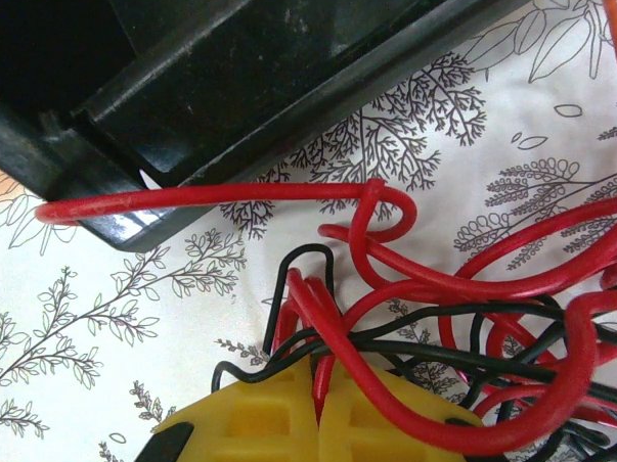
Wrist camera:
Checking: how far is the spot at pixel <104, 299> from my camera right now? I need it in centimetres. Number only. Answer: 11.3
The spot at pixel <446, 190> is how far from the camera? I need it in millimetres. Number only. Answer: 93
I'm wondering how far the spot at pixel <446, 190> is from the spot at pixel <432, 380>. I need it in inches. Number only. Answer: 1.7
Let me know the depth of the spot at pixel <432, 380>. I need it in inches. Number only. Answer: 3.6
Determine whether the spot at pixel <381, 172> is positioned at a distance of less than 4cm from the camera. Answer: no
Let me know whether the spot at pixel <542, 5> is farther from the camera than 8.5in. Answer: no
